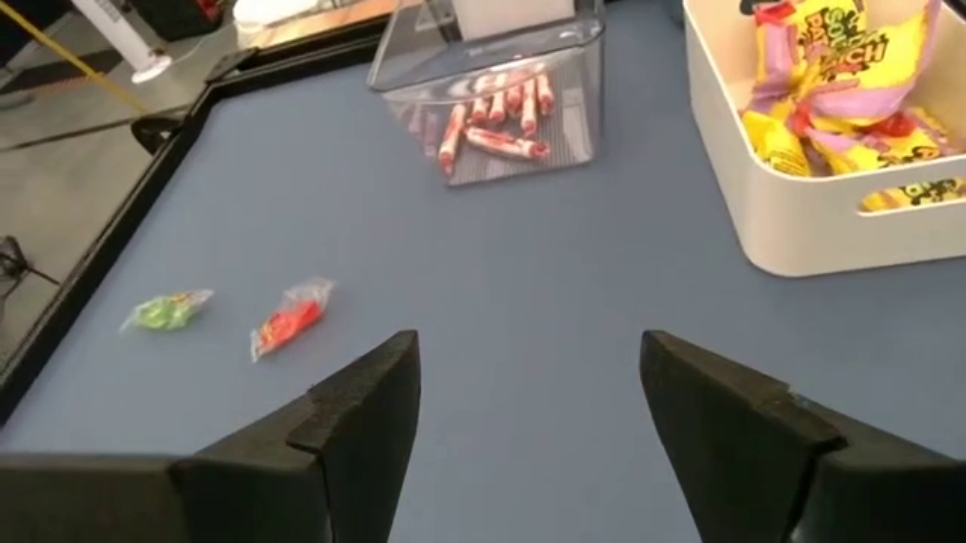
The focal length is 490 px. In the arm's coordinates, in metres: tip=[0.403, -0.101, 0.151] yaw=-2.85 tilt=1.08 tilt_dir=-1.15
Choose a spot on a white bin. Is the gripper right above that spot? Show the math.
White bin: pixel (806, 234)
Going straight down, the gripper lands at: (595, 530)
Error right in the image ~ 0.121 m
Error up in the image ~ 0.109 m
Image right, in the arm's axes = (cos(yaw), sin(yaw)) = (cos(-2.85), sin(-2.85)) = (-0.958, -0.287)
Image up, in the arm's axes = (-sin(yaw), cos(yaw)) = (0.287, -0.958)
Move = error right * image right + error up * image up = 0.121 * (-0.958, -0.287) + 0.109 * (0.287, -0.958) = (-0.085, -0.139) m
Goal = tip + move = (0.403, -0.101) + (-0.085, -0.139) = (0.318, -0.240) m
Length of the move = sqrt((-0.085)**2 + (-0.139)**2) = 0.163 m
Lined up (within 0.02 m)? 0.163 >= 0.02, so no
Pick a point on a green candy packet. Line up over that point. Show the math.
Green candy packet: pixel (166, 314)
Going straight down, the gripper lands at: (595, 530)
Error right in the image ~ -0.309 m
Error up in the image ~ 0.173 m
Image right, in the arm's axes = (cos(yaw), sin(yaw)) = (cos(-2.85), sin(-2.85)) = (-0.958, -0.287)
Image up, in the arm's axes = (-sin(yaw), cos(yaw)) = (0.287, -0.958)
Move = error right * image right + error up * image up = -0.309 * (-0.958, -0.287) + 0.173 * (0.287, -0.958) = (0.346, -0.077) m
Goal = tip + move = (0.403, -0.101) + (0.346, -0.077) = (0.749, -0.178) m
Length of the move = sqrt(0.346**2 + (-0.077)**2) = 0.354 m
Lined up already (within 0.02 m)? 0.354 >= 0.02, so no
